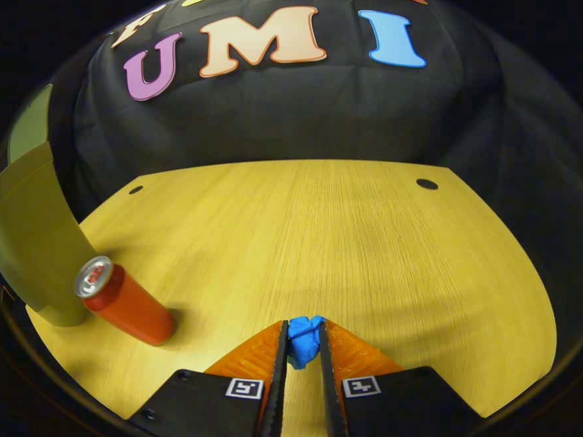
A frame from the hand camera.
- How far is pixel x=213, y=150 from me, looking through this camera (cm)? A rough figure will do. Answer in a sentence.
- Pixel x=213, y=150 lies at roughly 67 cm from the camera.
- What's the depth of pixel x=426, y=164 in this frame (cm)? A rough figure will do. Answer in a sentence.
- The range from the camera to pixel x=426, y=164 is 59 cm.
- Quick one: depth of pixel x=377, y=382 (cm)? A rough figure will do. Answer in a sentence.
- From the look of it, pixel x=377, y=382 is 5 cm from the camera.
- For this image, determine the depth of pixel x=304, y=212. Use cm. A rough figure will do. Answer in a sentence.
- Pixel x=304, y=212 has a depth from the camera of 38 cm.
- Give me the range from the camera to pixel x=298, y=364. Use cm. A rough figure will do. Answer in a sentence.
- Along the camera's viewing axis, pixel x=298, y=364 is 11 cm out.
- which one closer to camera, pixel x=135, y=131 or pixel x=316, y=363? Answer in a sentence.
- Pixel x=135, y=131 and pixel x=316, y=363 differ in depth, and the closer of them is pixel x=316, y=363.
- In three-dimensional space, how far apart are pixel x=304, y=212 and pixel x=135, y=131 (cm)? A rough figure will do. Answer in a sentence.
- Measured point to point, pixel x=304, y=212 and pixel x=135, y=131 are 78 cm apart.
